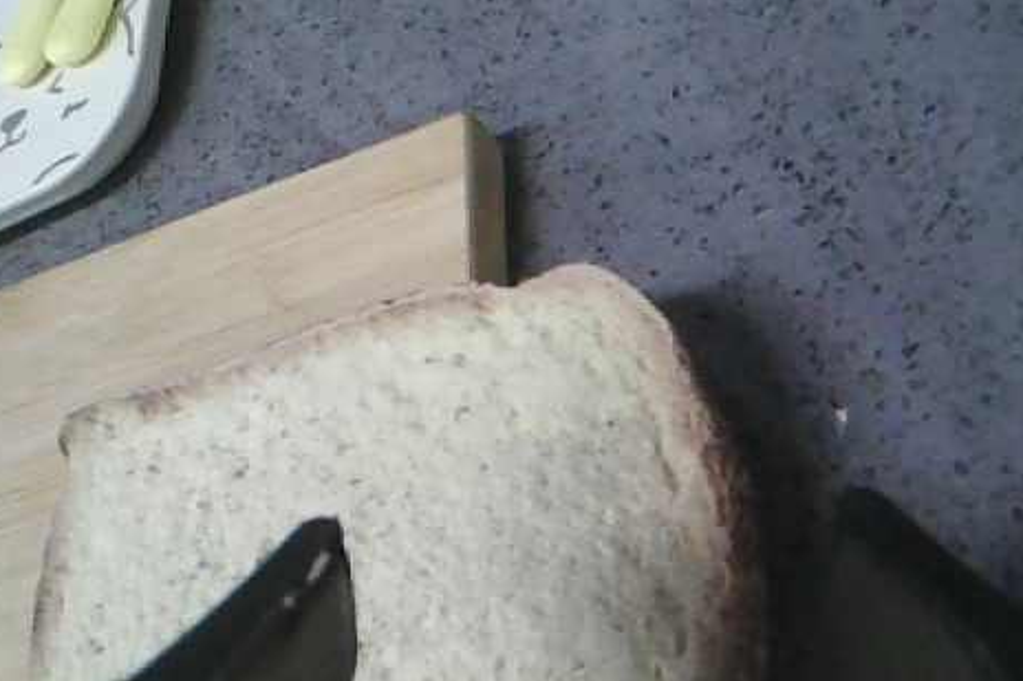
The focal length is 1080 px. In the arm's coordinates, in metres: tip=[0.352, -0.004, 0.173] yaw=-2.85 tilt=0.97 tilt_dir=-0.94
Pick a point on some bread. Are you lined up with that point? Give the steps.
Bread: pixel (532, 481)
Spot straight below the gripper: (736, 660)
Offset right in the picture ≈ -0.031 m
Offset up in the picture ≈ 0.030 m
Picture right, in the arm's axes = (cos(yaw), sin(yaw)) = (cos(-2.85), sin(-2.85)) = (-0.958, -0.287)
Picture up, in the arm's axes = (-sin(yaw), cos(yaw)) = (0.287, -0.958)
Move = offset right × picture right + offset up × picture up = -0.031 × (-0.958, -0.287) + 0.030 × (0.287, -0.958) = (0.038, -0.020) m
Goal = tip + move = (0.352, -0.004) + (0.038, -0.020) = (0.390, -0.024) m
Length of the move = √(0.038² + (-0.020)²) = 0.043 m
Lined up (within 0.02 m)? 0.043 ≥ 0.02, so no
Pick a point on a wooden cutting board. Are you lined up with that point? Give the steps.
Wooden cutting board: pixel (400, 217)
Spot straight below the gripper: (736, 660)
Offset right in the picture ≈ -0.073 m
Offset up in the picture ≈ 0.104 m
Picture right, in the arm's axes = (cos(yaw), sin(yaw)) = (cos(-2.85), sin(-2.85)) = (-0.958, -0.287)
Picture up, in the arm's axes = (-sin(yaw), cos(yaw)) = (0.287, -0.958)
Move = offset right × picture right + offset up × picture up = -0.073 × (-0.958, -0.287) + 0.104 × (0.287, -0.958) = (0.100, -0.079) m
Goal = tip + move = (0.352, -0.004) + (0.100, -0.079) = (0.452, -0.083) m
Length of the move = √(0.100² + (-0.079)²) = 0.127 m
Lined up (within 0.02 m)? 0.127 ≥ 0.02, so no
